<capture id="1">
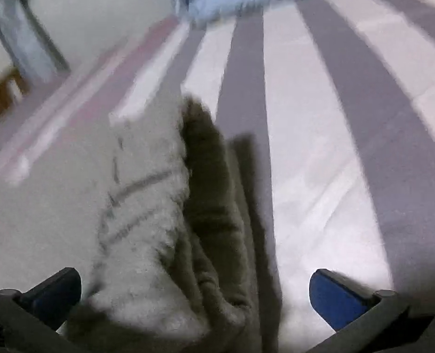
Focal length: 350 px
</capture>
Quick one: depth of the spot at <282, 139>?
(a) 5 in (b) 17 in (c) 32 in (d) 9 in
(d) 9 in
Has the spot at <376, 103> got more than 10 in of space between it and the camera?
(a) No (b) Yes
(a) No
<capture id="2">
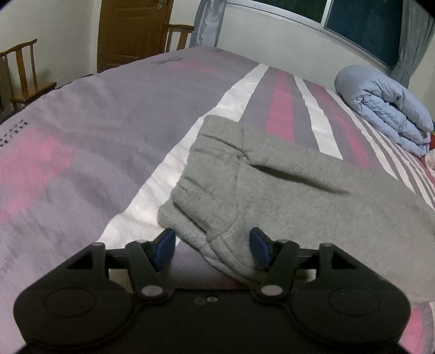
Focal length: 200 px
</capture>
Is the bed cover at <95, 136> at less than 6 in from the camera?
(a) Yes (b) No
(b) No
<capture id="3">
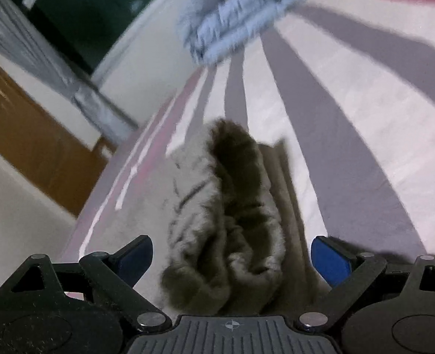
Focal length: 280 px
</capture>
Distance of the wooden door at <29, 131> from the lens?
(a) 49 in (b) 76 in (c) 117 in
(b) 76 in
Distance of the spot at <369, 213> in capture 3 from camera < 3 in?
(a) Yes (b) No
(b) No
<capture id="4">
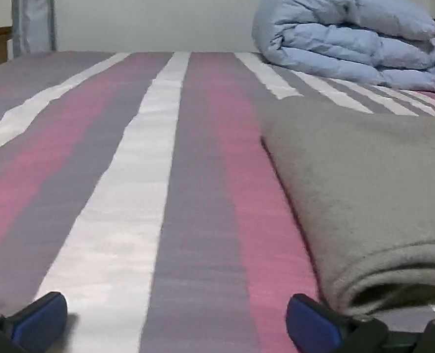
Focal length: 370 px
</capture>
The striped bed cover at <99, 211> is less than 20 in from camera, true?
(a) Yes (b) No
(a) Yes
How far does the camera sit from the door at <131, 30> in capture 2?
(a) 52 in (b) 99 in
(a) 52 in
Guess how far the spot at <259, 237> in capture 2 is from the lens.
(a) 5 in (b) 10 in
(a) 5 in
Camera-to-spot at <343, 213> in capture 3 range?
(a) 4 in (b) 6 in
(b) 6 in
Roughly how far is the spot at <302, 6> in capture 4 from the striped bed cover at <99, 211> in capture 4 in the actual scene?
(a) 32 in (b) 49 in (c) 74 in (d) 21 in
(a) 32 in
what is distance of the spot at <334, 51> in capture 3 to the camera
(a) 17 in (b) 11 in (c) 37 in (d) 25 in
(b) 11 in
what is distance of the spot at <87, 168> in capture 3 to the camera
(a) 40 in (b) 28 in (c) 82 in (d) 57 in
(c) 82 in
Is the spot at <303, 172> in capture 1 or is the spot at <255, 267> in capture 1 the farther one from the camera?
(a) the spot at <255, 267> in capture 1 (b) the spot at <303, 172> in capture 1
(b) the spot at <303, 172> in capture 1
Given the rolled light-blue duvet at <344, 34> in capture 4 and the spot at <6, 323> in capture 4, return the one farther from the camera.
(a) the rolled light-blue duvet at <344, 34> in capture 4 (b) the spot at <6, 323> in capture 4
(a) the rolled light-blue duvet at <344, 34> in capture 4
